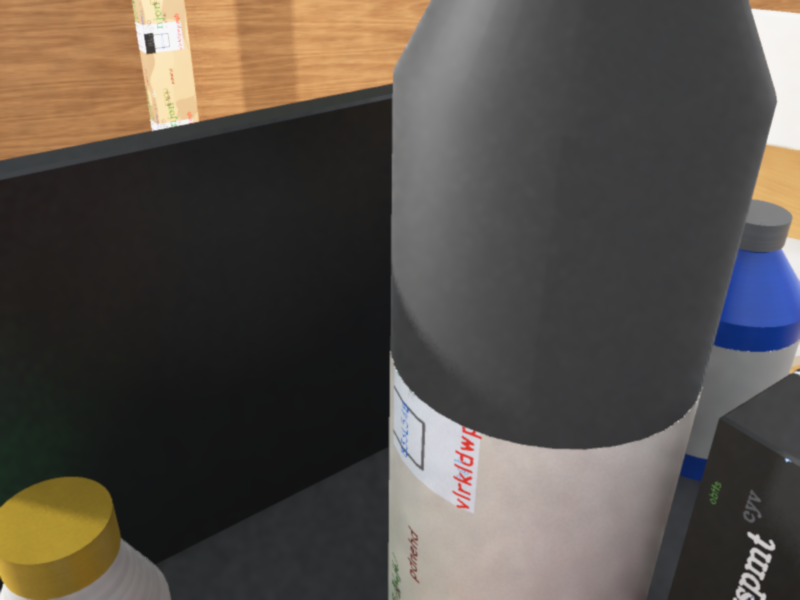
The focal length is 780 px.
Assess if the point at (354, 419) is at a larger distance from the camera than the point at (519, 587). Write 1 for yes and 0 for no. 1
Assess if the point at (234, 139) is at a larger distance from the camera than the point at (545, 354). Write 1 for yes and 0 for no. 1
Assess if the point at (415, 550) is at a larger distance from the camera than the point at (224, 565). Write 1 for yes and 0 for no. 0
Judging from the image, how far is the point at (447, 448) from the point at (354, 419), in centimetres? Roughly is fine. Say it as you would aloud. eighteen centimetres
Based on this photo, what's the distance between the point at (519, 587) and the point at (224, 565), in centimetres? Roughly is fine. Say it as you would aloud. eighteen centimetres
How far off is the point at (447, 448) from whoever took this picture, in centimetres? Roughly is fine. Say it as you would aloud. twenty centimetres
